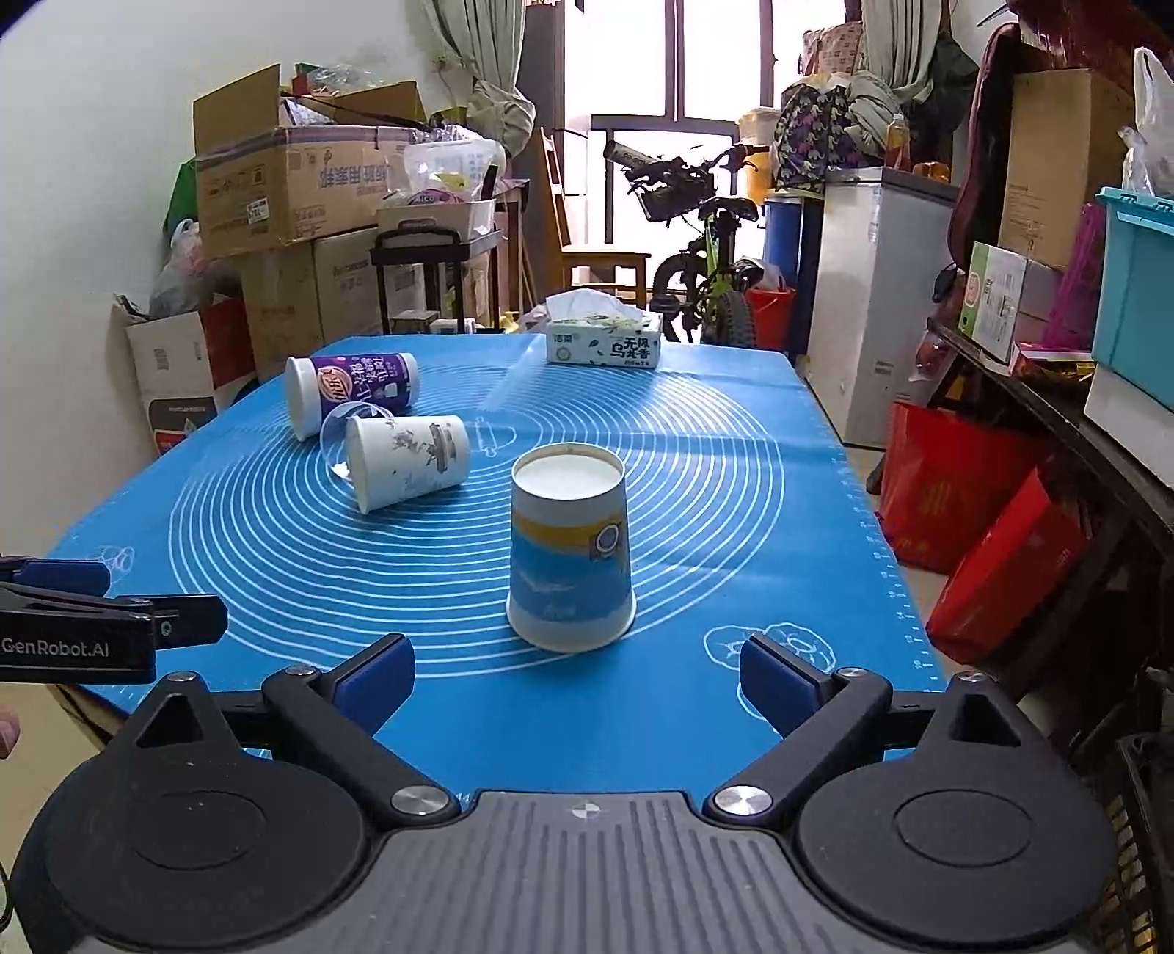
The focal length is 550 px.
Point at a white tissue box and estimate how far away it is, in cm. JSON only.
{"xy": [621, 343], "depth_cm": 61.7}
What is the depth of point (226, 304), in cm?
96.9
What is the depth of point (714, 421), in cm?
51.2
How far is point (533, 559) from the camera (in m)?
0.250
